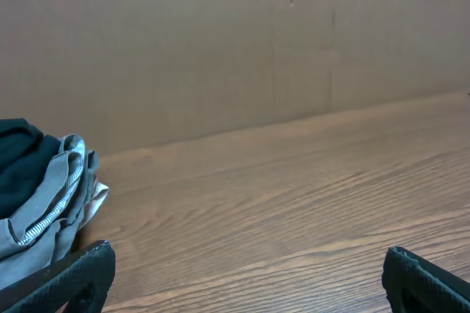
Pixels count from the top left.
State whether the cloth at (12, 150) appears left or right of the gripper. -> left
how far forward must the claw go to be level with the cloth at (12, 150)
Report lengths in mm. Digits only. -> 238
